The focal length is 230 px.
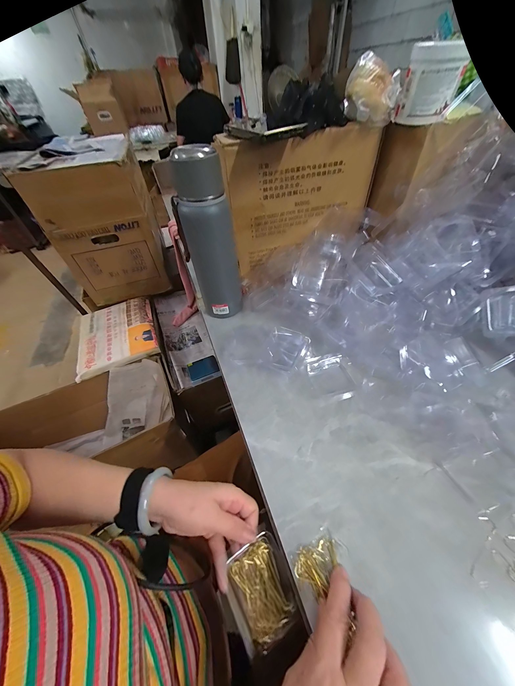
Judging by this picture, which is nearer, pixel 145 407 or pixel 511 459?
pixel 511 459

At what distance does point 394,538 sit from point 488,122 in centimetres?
61.1

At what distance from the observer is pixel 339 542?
250 mm

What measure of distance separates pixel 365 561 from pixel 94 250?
3.636 ft

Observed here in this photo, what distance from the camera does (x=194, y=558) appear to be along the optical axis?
1.120 feet

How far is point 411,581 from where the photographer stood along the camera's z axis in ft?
0.751

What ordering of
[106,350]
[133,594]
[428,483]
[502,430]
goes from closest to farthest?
[133,594] → [428,483] → [502,430] → [106,350]

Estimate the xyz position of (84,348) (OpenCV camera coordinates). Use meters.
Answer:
(-0.631, 0.019, 0.851)

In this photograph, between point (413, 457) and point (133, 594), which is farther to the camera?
point (413, 457)

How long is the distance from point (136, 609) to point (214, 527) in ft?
0.273

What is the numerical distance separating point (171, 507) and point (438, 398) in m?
0.378

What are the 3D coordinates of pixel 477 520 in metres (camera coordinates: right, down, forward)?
(0.243, 0.196, 0.257)

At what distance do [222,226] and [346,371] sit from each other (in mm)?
315

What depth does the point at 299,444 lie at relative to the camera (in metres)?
0.320

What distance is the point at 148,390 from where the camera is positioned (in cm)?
97.4

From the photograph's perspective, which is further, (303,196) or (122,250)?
(122,250)

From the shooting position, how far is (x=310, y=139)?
0.380 meters

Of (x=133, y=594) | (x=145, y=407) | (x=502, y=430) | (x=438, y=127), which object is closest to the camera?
(x=133, y=594)

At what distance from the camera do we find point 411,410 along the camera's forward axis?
1.104ft

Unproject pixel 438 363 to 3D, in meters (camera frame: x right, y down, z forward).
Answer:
(0.275, 0.031, 0.353)

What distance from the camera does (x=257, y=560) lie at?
0.269 m

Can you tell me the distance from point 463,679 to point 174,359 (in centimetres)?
88.3

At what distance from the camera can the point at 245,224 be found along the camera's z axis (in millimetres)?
455
